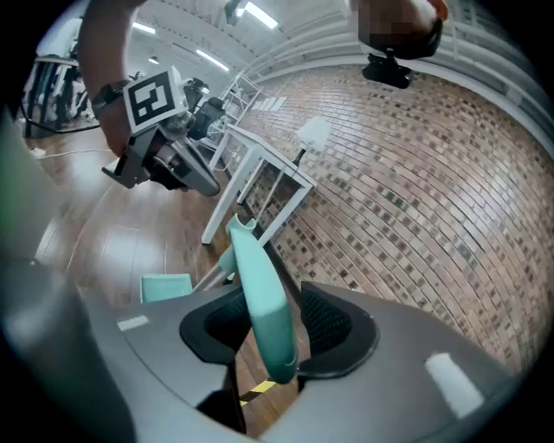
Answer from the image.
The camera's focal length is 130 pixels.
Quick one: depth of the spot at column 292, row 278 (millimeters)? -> approximately 960 mm
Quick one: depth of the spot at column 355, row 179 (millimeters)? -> approximately 794 mm
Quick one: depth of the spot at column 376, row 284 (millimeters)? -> approximately 594 mm
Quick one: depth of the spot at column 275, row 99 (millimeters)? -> approximately 1690 mm
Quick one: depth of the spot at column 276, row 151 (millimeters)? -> approximately 650 mm
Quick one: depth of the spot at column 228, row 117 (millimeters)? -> approximately 2390 mm
